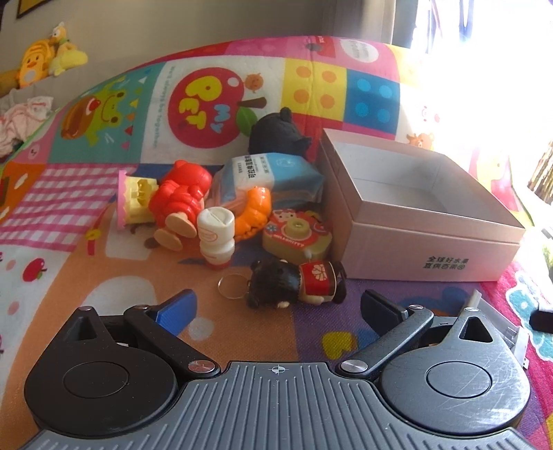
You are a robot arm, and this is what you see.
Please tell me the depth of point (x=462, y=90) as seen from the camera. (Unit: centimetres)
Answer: 37.3 centimetres
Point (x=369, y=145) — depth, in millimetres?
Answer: 320 millimetres
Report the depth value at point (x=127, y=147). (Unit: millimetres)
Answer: 328 millimetres
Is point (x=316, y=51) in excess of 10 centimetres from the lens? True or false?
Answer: True
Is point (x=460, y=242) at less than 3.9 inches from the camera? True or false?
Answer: False
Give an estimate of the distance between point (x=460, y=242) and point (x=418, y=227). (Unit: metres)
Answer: 0.048 metres
